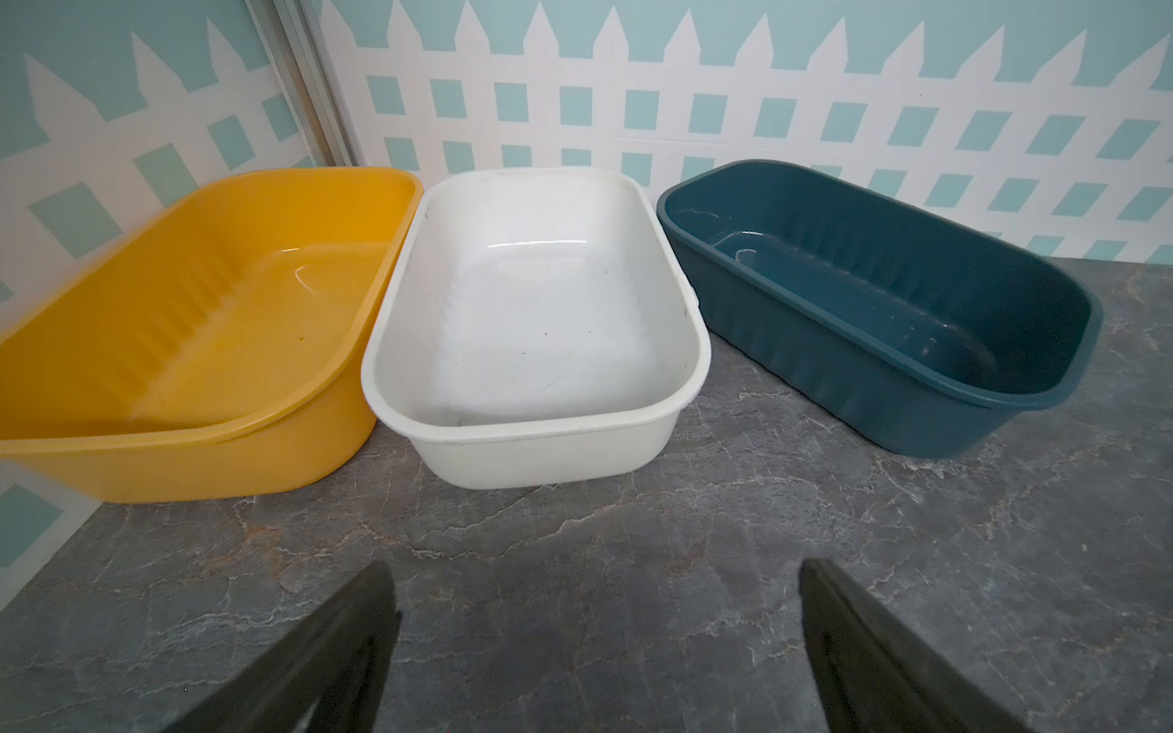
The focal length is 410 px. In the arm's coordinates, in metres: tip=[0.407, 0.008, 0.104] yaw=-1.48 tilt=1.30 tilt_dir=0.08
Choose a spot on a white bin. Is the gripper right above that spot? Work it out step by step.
White bin: pixel (535, 362)
Spot straight below the gripper: (588, 685)
Gap right in the picture: about -0.036 m
Gap up in the picture: about 0.166 m
Picture right, in the arm's axes = (cos(yaw), sin(yaw)) = (cos(-1.48), sin(-1.48)) = (0.091, -0.996)
Picture up, in the arm's axes = (-sin(yaw), cos(yaw)) = (0.996, 0.091)
Move = gap right * picture right + gap up * picture up = -0.036 * (0.091, -0.996) + 0.166 * (0.996, 0.091) = (0.162, 0.051) m
Goal = tip + move = (0.407, 0.008) + (0.162, 0.051) = (0.569, 0.059) m
Length of the move = sqrt(0.162^2 + 0.051^2) = 0.170 m
Lined up (within 0.02 m)? 0.170 >= 0.02, so no
